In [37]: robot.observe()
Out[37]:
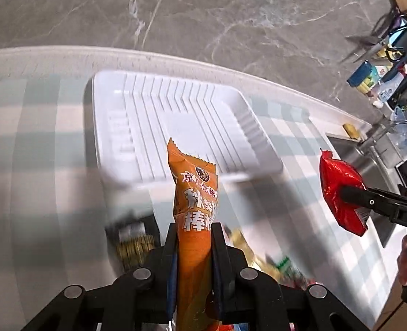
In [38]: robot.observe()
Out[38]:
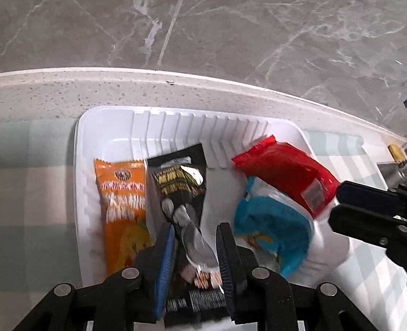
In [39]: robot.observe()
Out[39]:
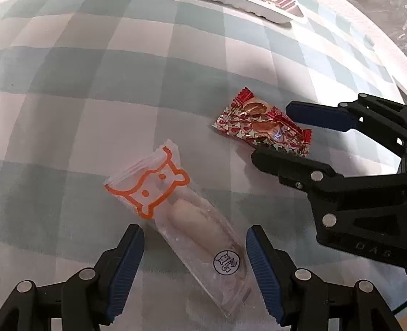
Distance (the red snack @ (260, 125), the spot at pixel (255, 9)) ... 0.213 meters
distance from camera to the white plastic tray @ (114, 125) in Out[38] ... 0.222 meters
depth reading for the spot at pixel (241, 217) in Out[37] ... 0.343 meters
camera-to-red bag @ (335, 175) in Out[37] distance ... 0.194 meters
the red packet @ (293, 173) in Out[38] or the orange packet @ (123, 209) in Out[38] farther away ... the red packet
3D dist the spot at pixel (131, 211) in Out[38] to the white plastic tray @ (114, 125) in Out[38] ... 0.098 meters
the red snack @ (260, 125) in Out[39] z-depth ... 0.172 meters
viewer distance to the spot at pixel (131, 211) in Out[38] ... 0.177 meters
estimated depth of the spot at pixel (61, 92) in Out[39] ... 0.145 meters
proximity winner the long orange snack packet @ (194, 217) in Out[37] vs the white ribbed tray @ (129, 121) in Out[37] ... the long orange snack packet
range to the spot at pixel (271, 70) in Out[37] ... 0.525 meters
